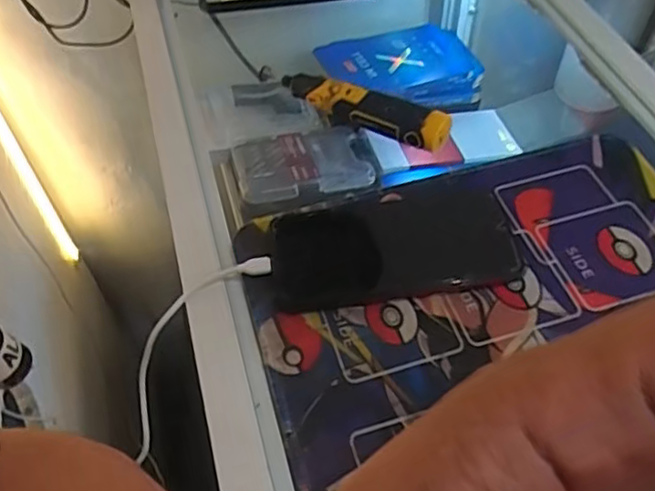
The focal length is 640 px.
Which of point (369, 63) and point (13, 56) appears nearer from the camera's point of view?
point (13, 56)

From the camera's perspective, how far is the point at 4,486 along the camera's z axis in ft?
0.833

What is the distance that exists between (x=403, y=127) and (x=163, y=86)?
37.9 cm

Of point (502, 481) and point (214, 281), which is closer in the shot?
point (502, 481)

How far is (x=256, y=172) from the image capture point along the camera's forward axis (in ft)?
2.318

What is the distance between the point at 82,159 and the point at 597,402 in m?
0.812

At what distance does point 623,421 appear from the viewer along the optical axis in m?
0.098

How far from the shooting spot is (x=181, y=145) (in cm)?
84.2

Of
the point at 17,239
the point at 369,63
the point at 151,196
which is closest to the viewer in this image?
the point at 17,239

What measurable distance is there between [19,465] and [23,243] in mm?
432

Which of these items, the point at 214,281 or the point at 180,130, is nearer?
the point at 214,281

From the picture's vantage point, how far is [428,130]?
45.6cm

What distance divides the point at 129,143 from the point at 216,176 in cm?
15.3

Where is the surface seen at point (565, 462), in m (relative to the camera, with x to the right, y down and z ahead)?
(0.037, 0.034, 0.101)

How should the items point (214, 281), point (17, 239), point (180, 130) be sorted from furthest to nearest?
point (180, 130) → point (17, 239) → point (214, 281)

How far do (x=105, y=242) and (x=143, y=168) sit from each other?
15.8 centimetres

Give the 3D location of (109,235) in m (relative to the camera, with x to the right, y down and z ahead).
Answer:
(-0.323, -0.015, 0.943)

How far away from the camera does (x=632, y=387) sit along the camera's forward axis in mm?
97

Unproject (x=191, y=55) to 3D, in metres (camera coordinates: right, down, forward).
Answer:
(-0.164, -0.229, 0.765)

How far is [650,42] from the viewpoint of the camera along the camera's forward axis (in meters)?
0.710

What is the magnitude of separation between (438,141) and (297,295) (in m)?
0.156

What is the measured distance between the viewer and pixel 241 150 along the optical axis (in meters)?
0.728

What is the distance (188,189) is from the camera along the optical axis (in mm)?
908
